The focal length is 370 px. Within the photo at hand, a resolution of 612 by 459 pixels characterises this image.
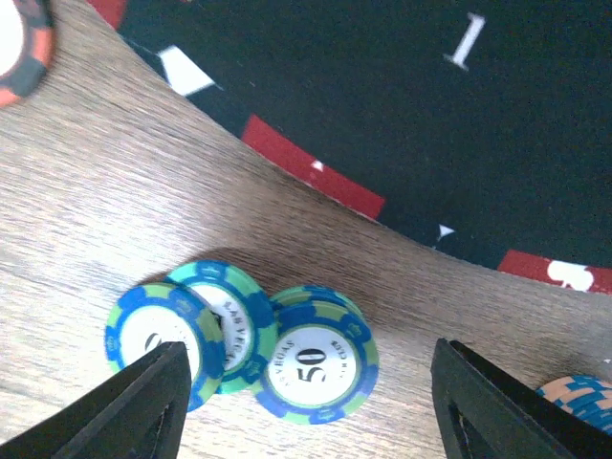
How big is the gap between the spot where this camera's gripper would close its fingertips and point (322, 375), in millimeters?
17

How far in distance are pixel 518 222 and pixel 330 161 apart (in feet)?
0.19

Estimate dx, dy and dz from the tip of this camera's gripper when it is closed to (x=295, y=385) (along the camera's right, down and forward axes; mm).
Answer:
(-4, 12, 15)

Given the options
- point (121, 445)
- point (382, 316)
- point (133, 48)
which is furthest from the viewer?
point (382, 316)

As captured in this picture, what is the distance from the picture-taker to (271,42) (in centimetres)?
9.8

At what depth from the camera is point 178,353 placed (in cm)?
8.9

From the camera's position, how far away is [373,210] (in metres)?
0.11

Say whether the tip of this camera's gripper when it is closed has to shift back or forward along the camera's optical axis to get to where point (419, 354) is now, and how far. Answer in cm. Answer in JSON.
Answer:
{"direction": "forward", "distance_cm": 2.6}

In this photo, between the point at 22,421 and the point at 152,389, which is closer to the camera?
the point at 152,389

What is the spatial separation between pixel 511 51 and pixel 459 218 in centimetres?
4.7

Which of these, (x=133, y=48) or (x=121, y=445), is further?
(x=133, y=48)

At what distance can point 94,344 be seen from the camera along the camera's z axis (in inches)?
4.61

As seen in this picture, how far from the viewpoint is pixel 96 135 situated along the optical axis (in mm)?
104

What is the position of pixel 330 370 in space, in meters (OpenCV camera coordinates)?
(0.008, 0.042, 0.109)

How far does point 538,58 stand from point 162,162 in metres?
0.11

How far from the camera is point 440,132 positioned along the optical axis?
0.342ft

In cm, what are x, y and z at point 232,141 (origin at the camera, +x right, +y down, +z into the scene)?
(-2.0, -2.5, 10.6)

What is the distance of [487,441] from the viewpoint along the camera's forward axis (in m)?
0.07

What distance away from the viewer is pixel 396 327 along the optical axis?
11.9 cm

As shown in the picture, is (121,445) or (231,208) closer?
(121,445)

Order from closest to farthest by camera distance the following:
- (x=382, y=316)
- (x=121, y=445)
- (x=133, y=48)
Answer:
(x=121, y=445), (x=133, y=48), (x=382, y=316)

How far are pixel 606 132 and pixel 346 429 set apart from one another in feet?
0.40

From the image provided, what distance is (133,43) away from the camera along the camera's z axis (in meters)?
0.10

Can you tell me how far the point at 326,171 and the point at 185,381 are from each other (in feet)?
0.22

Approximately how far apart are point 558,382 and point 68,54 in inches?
7.07

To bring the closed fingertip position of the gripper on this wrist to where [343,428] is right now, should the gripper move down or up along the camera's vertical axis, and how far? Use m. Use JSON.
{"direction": "down", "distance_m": 0.033}

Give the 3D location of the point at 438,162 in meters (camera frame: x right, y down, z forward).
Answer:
(0.038, -0.019, 0.106)
